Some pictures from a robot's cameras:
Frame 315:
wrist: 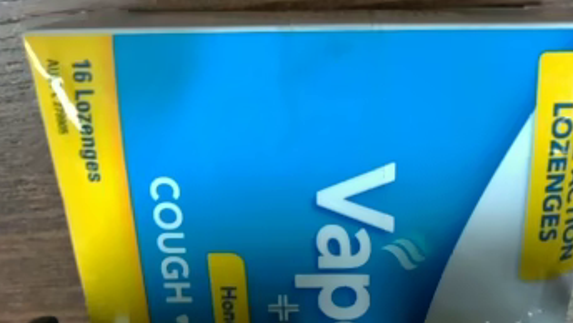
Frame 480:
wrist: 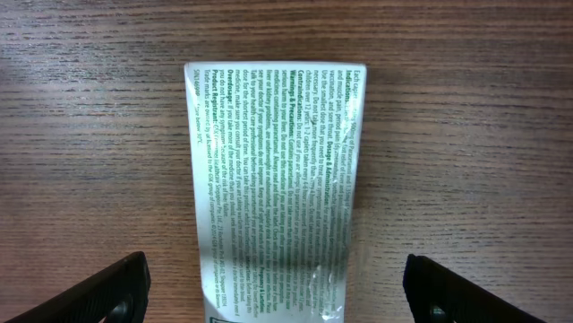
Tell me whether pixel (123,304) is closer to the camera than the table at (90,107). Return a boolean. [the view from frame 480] True
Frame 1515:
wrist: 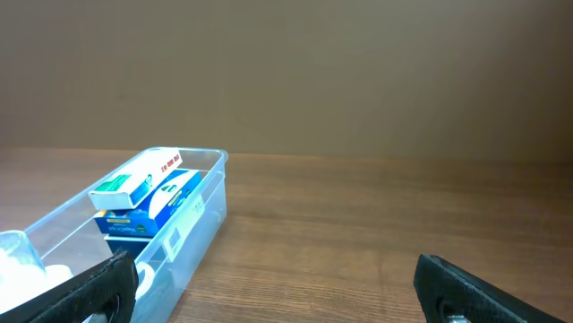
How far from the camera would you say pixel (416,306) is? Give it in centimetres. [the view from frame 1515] 29.2
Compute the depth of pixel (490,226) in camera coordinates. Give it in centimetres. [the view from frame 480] 12.0
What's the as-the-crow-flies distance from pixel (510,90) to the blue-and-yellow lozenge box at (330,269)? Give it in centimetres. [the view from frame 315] 3.6
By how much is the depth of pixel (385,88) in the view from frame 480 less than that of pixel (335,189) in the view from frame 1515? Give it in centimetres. 39.3
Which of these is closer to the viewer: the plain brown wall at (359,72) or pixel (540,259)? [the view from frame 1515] pixel (540,259)
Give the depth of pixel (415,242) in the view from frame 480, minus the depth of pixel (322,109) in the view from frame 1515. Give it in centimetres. -46.8
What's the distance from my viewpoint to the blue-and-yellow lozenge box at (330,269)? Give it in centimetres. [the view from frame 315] 7.9
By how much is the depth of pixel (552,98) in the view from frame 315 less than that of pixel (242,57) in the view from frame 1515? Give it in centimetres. 49.9
